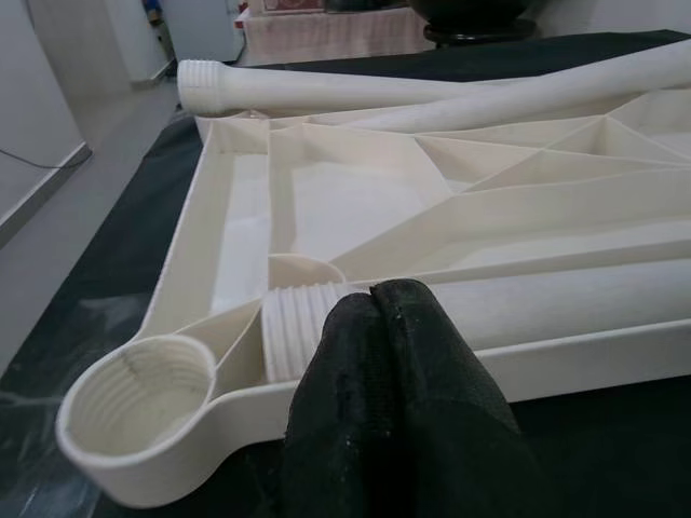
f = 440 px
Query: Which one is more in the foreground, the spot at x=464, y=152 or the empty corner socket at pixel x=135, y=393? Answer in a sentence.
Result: Comparing how far the spot at x=464, y=152 and the empty corner socket at pixel x=135, y=393 are from the camera, the nearer is the empty corner socket at pixel x=135, y=393.
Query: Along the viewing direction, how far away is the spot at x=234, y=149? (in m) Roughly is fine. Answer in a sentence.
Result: The depth of the spot at x=234, y=149 is 0.40 m.
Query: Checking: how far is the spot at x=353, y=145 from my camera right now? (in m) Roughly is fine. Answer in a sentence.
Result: The estimated depth of the spot at x=353, y=145 from the camera is 0.36 m.
